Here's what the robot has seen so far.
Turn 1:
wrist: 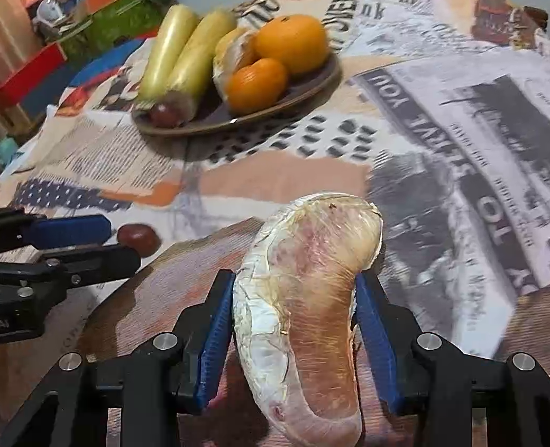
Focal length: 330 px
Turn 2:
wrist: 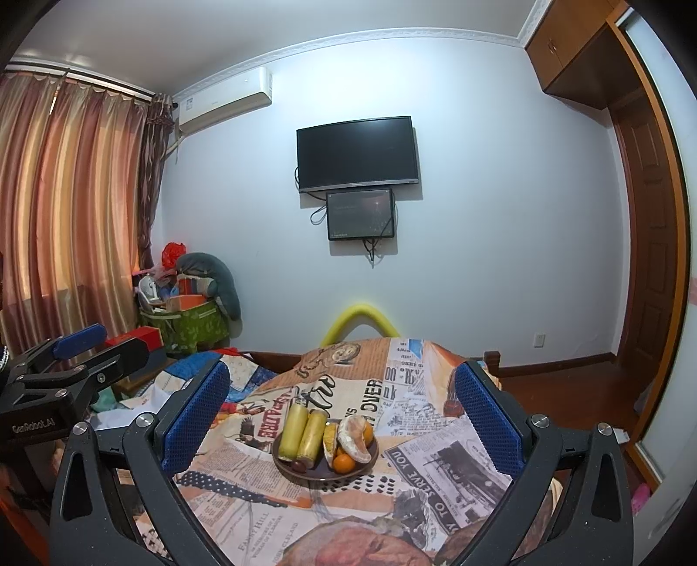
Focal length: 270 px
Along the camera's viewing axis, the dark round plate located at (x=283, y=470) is fifteen inches out.
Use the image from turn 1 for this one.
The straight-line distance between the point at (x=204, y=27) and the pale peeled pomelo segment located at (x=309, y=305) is ten inches.
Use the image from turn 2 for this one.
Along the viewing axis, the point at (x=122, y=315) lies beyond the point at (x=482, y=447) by forty inches.
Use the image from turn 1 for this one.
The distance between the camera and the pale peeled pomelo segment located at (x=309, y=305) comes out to four inches.
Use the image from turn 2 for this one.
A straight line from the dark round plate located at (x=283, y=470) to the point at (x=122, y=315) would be seventy inches long.
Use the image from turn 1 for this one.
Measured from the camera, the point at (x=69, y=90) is thirty-three inches away.
